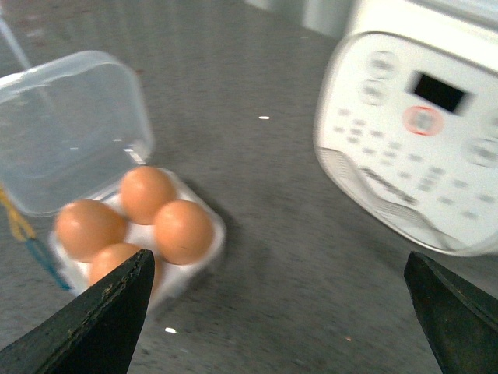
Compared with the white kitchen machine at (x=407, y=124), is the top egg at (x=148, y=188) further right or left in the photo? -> left
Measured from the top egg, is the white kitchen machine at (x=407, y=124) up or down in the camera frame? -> up
